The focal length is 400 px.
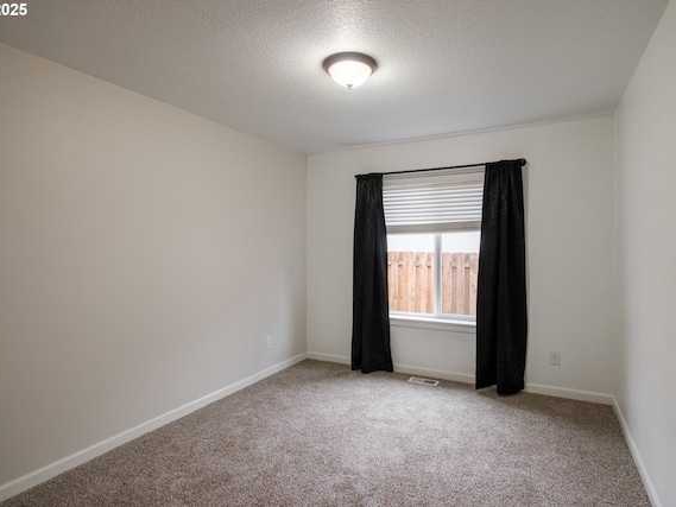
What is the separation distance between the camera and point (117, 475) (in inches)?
92.7

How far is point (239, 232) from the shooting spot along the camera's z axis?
3721 millimetres

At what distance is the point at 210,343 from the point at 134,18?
2.41 meters

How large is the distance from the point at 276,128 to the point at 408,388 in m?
2.67

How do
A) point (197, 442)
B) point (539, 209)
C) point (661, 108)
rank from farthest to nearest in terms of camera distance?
point (539, 209), point (197, 442), point (661, 108)

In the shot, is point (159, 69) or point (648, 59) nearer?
point (648, 59)

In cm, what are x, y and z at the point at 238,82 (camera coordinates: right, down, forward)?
(-65, -112, 262)

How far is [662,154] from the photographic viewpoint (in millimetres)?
1835

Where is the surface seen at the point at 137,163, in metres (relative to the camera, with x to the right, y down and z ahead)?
(-1.40, -0.63, 2.84)

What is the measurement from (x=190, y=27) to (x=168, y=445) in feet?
8.27

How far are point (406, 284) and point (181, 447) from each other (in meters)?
2.55

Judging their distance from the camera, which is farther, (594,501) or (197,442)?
(197,442)

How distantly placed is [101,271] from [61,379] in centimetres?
67

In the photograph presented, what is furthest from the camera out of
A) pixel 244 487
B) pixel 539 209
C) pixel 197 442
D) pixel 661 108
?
pixel 539 209

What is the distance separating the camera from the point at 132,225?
9.20 ft

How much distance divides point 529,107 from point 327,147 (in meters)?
2.05

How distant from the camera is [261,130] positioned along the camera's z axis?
12.1 ft

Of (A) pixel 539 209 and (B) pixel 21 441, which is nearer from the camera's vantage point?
(B) pixel 21 441

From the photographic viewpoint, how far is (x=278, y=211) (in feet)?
13.9

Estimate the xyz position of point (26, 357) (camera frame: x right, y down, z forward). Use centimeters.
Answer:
(-172, 58, 227)

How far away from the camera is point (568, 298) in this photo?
3342mm

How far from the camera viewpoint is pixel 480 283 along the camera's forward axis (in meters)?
3.57

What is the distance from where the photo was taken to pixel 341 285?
446 cm
